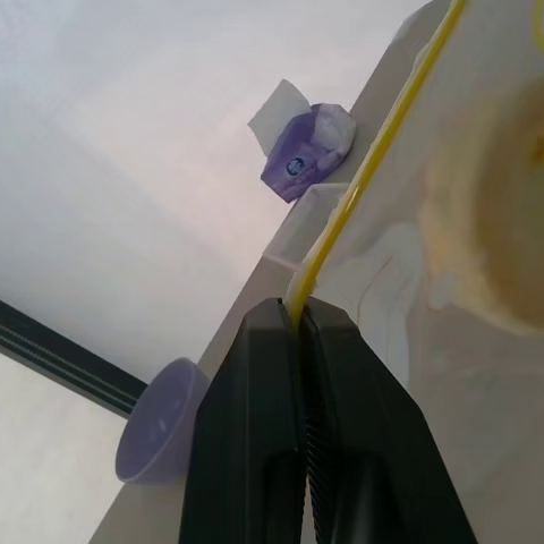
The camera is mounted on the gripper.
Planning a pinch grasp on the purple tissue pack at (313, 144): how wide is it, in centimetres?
approx. 9.1 centimetres
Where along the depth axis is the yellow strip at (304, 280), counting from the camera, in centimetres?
approx. 9.5 centimetres
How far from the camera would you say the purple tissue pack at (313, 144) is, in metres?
approx. 0.604 metres
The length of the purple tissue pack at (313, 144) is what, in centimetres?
approx. 14.9 centimetres
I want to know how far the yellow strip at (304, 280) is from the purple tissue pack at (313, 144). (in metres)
approx. 0.544 metres
